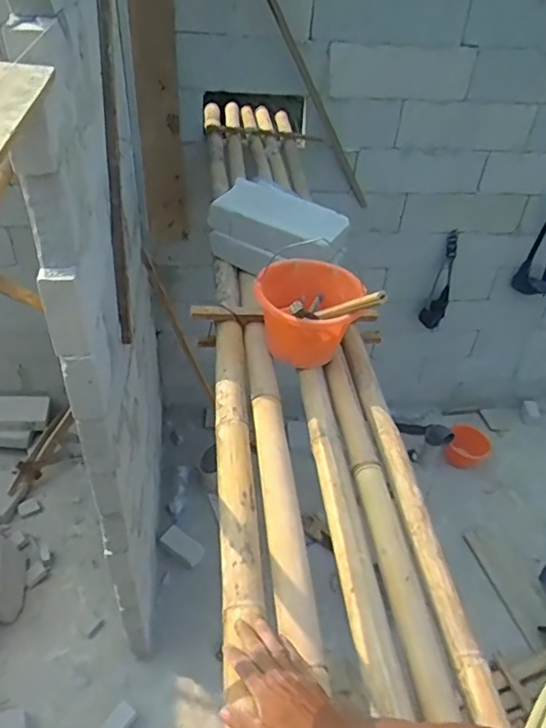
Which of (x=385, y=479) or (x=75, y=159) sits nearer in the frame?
(x=385, y=479)

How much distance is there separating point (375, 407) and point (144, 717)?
6.000 ft

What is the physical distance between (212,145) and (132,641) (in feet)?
6.984

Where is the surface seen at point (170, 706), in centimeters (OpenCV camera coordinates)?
(-41.5, 138.8, 226.0)

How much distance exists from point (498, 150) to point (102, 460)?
2224 mm

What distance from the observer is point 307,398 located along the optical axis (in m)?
1.210

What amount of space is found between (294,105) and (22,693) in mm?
2814

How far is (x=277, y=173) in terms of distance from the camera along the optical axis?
7.091 feet

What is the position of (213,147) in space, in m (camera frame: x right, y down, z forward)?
(-0.261, -0.950, 2.425)

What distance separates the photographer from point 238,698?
0.715 meters

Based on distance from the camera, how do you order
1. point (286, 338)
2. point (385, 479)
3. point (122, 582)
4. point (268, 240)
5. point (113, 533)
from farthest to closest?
point (122, 582) → point (113, 533) → point (268, 240) → point (286, 338) → point (385, 479)

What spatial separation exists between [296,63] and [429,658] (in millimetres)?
2289

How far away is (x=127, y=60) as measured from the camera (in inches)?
77.60

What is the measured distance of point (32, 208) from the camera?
3.447 ft

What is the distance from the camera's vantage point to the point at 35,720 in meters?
2.161

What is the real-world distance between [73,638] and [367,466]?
5.965 feet

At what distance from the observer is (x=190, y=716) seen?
2.254 meters

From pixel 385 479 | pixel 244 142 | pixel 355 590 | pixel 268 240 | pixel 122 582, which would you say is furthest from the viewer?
pixel 244 142

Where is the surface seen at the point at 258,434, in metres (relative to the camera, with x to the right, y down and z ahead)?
(-0.029, 0.139, 1.095)

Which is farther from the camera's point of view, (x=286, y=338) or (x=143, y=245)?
(x=143, y=245)

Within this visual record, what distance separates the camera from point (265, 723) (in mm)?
654

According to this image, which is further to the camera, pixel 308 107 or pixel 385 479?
pixel 308 107

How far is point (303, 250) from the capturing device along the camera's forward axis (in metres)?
1.420
